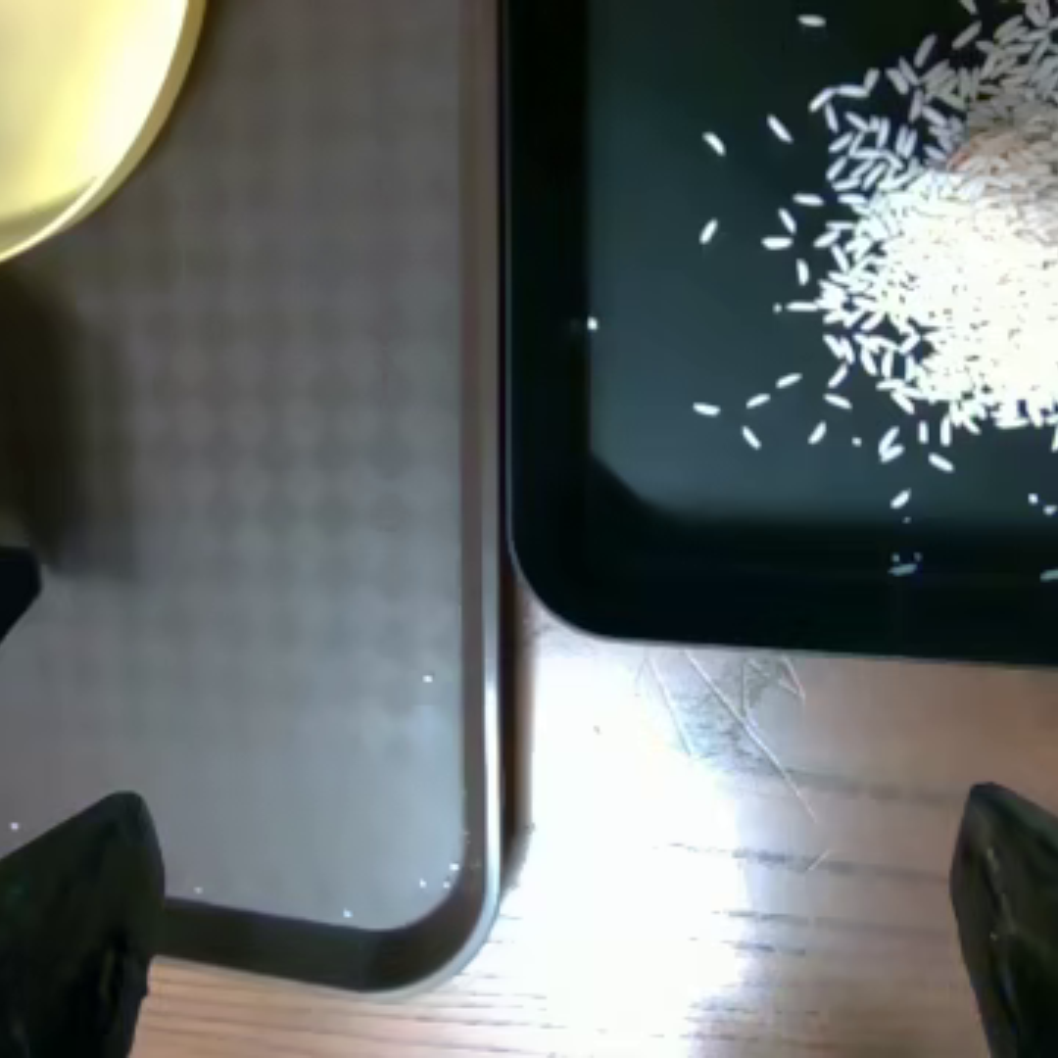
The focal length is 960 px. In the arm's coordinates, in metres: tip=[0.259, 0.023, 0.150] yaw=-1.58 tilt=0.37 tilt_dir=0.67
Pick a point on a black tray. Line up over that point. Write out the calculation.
Black tray: pixel (700, 542)
Where the gripper would land: (687, 576)
Gap right in the picture ≈ 0.003 m
Gap up in the picture ≈ 0.009 m
Picture right, in the arm's axes = (cos(yaw), sin(yaw)) = (cos(-1.58), sin(-1.58)) = (-0.009, -1.000)
Picture up, in the arm's axes = (-sin(yaw), cos(yaw)) = (1.000, -0.009)
Move = gap right * picture right + gap up * picture up = 0.003 * (-0.009, -1.000) + 0.009 * (1.000, -0.009) = (0.009, -0.003) m
New position = tip + move = (0.259, 0.023) + (0.009, -0.003) = (0.268, 0.020) m
Length of the move = sqrt(0.009^2 + (-0.003)^2) = 0.009 m
Already lined up (within 0.02 m)? 0.009 < 0.02, so yes
